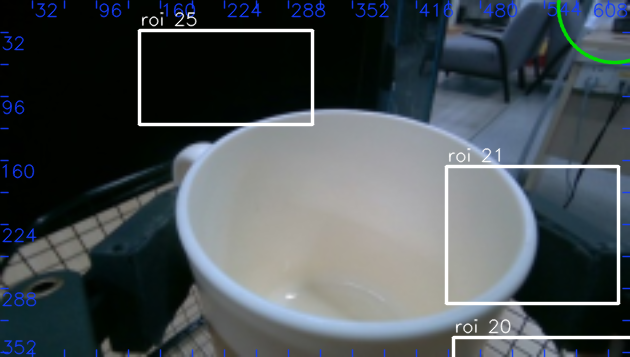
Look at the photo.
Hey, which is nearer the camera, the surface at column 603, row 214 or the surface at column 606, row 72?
the surface at column 606, row 72
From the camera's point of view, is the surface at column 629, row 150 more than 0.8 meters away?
yes
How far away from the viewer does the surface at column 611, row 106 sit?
approx. 1.12 meters
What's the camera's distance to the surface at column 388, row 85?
approx. 1.27 meters
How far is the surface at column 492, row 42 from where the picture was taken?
approx. 2.00 meters
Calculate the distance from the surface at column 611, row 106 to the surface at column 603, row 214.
approx. 0.51 meters
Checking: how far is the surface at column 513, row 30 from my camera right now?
approx. 2.02 meters
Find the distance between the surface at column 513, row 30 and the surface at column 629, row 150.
approx. 1.23 meters
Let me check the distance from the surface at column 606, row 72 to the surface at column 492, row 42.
approx. 1.03 meters
